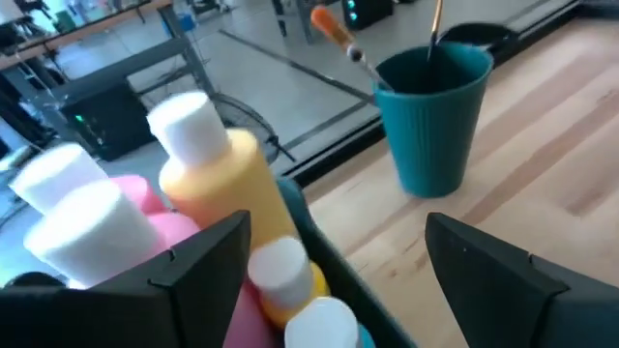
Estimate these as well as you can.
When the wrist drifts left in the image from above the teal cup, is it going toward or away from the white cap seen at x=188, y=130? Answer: toward
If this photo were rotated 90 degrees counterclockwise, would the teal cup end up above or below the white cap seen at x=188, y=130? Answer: above
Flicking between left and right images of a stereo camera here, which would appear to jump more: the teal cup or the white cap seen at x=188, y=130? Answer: the white cap
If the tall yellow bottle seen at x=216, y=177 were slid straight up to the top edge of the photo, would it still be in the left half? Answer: yes
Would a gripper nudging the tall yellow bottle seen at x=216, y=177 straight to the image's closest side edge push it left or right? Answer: left
